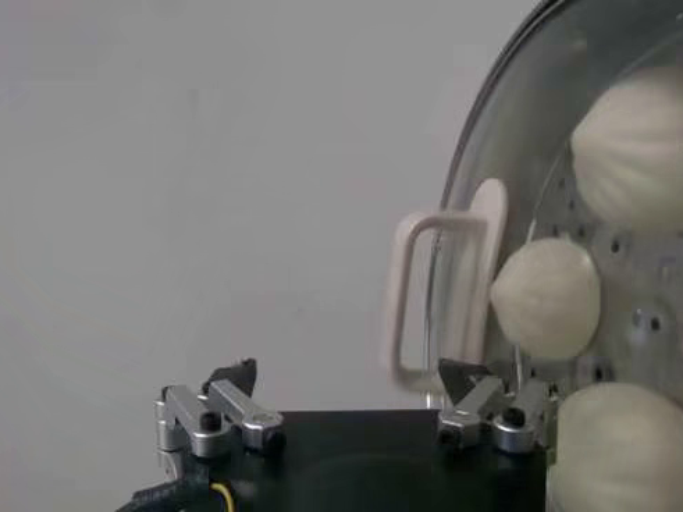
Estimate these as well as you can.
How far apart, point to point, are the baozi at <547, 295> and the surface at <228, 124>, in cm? The distance is about 38.2 cm.
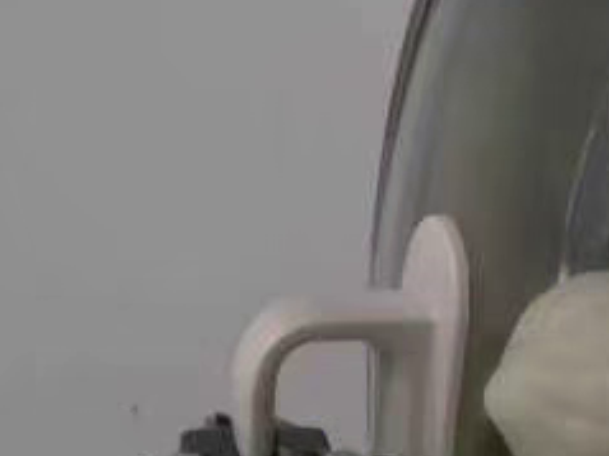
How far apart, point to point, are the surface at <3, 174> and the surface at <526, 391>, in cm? The distance is about 32.5 cm.
